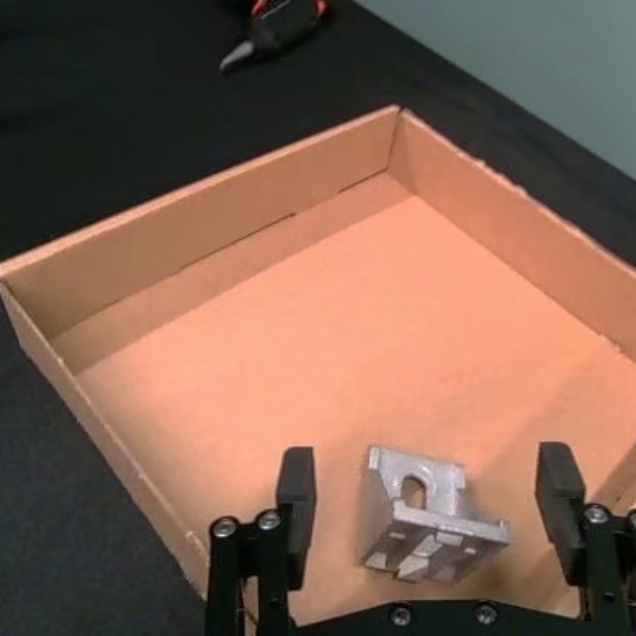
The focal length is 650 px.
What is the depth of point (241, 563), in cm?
12.9
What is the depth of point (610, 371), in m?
0.282
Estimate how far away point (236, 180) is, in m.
0.274
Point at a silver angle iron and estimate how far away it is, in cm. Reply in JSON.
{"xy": [429, 528], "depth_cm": 17.8}
